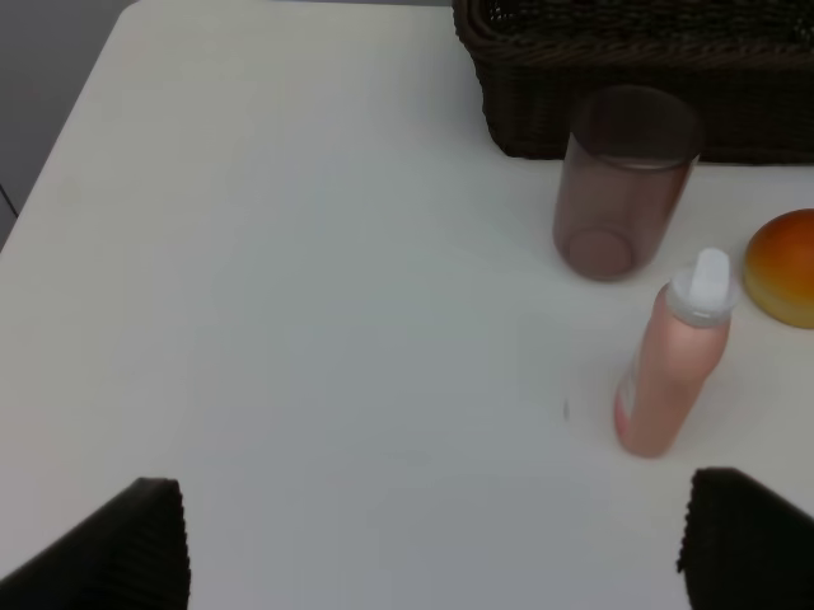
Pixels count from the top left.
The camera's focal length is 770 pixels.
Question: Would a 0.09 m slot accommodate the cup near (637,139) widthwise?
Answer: yes

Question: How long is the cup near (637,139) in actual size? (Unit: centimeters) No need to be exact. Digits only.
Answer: 11

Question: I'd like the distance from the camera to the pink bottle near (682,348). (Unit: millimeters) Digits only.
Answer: 333

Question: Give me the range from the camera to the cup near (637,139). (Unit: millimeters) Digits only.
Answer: 400

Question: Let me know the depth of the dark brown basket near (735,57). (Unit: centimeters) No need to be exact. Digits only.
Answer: 44

